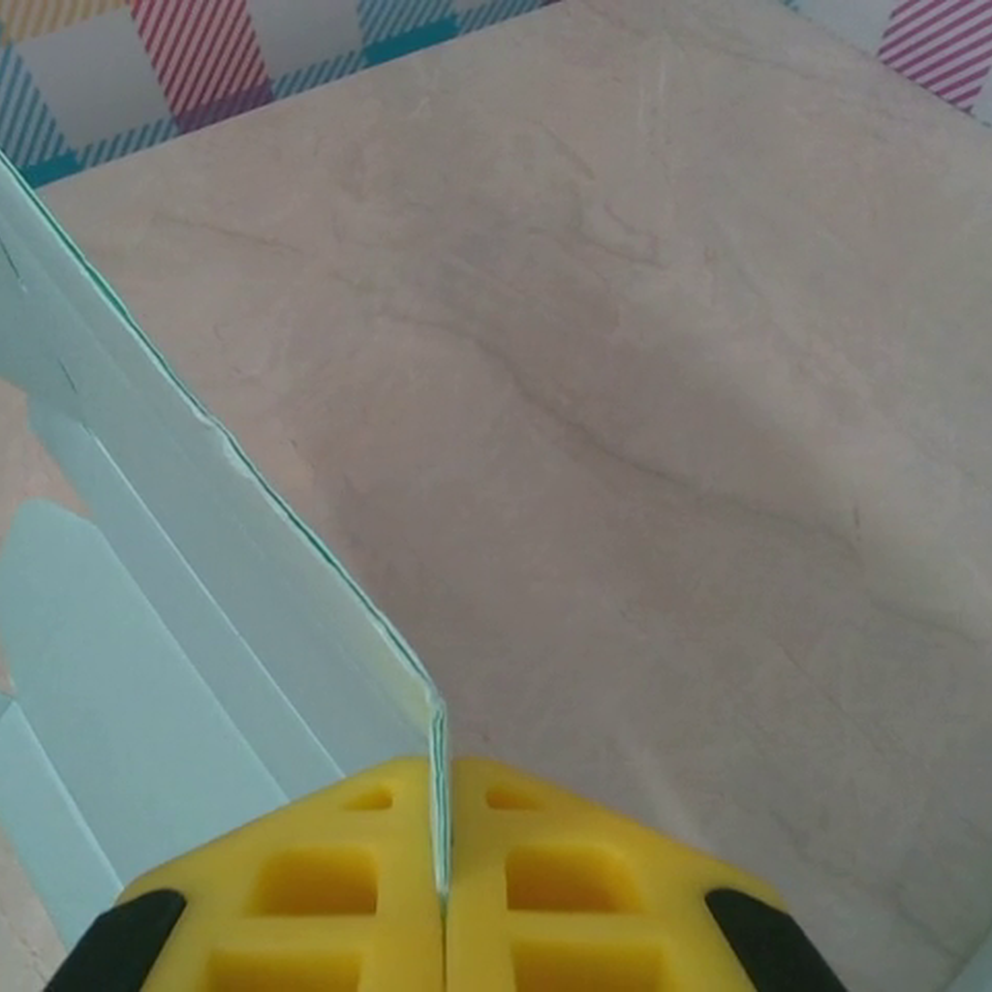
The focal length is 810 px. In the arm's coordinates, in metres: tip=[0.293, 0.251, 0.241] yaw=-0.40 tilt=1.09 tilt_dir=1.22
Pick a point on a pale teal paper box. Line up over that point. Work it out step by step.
Pale teal paper box: pixel (172, 722)
Spot straight below the gripper: (504, 989)
Gap right in the picture ≈ -0.098 m
Gap up in the picture ≈ 0.066 m
Picture right, in the arm's axes = (cos(yaw), sin(yaw)) = (cos(-0.40), sin(-0.40)) = (0.921, -0.389)
Picture up, in the arm's axes = (-sin(yaw), cos(yaw)) = (0.389, 0.921)
Move = gap right · picture right + gap up · picture up = -0.098 · (0.921, -0.389) + 0.066 · (0.389, 0.921) = (-0.065, 0.099) m
Goal = tip + move = (0.293, 0.251) + (-0.065, 0.099) = (0.228, 0.350) m
Length of the move = √((-0.065)² + 0.099²) = 0.118 m
Lined up before moving (within 0.02 m)? 0.118 ≥ 0.02, so no
